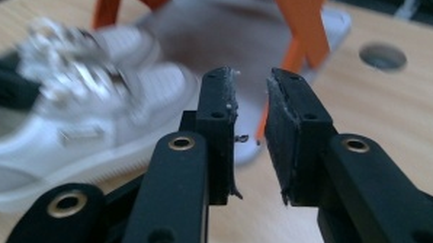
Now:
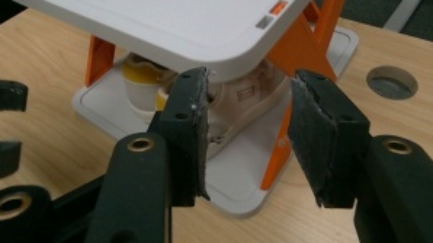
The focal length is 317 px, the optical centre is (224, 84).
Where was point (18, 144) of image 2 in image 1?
moved
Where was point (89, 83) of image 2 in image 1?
hidden
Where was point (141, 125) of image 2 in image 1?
[142, 86]
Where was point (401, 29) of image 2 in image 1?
hidden
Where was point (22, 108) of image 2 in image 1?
hidden
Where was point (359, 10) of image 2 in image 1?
hidden
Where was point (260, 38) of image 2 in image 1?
out of view
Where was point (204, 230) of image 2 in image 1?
hidden
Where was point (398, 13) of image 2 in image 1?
hidden
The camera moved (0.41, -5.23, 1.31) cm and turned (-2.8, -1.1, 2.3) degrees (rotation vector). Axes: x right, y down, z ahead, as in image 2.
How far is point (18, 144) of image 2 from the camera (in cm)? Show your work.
Match in image 1: it moved, so can't triangulate
Depth ≈ 18.6 cm
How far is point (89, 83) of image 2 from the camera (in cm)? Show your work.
Match in image 1: hidden, so can't triangulate
Depth ≈ 36.2 cm
